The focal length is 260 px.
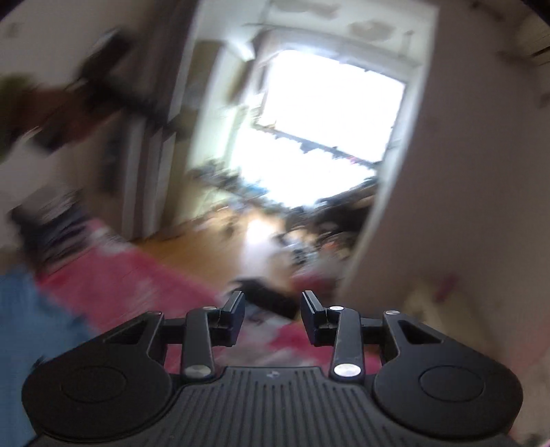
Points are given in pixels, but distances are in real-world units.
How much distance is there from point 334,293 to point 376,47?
282.5 centimetres

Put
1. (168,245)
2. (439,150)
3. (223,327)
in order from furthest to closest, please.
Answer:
(168,245) → (439,150) → (223,327)

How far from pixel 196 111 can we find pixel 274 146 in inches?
44.42

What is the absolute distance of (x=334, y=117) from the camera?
271.4 cm

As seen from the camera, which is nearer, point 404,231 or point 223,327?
point 223,327

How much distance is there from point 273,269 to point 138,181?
129.6 cm

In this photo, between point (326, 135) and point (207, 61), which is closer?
point (207, 61)

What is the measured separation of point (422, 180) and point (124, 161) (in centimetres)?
192.6

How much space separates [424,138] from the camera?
4.154ft

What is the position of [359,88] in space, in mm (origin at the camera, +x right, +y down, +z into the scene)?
(1007, -1762, 2583)

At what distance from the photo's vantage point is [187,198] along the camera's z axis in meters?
2.303

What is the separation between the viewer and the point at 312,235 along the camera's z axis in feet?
7.112

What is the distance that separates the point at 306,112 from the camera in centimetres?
274.6

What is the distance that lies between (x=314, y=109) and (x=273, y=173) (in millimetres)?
916

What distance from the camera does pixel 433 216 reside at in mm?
1310

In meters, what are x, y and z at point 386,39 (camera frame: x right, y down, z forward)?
(1.281, -2.272, 2.094)

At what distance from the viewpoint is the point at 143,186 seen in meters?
1.710

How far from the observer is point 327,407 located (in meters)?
0.044

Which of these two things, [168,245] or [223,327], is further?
[168,245]

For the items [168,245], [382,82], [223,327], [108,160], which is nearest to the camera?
[223,327]

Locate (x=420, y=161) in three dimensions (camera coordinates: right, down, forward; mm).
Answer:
(862, -445, 1301)

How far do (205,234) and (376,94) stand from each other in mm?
2503

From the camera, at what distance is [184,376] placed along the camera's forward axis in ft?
0.176
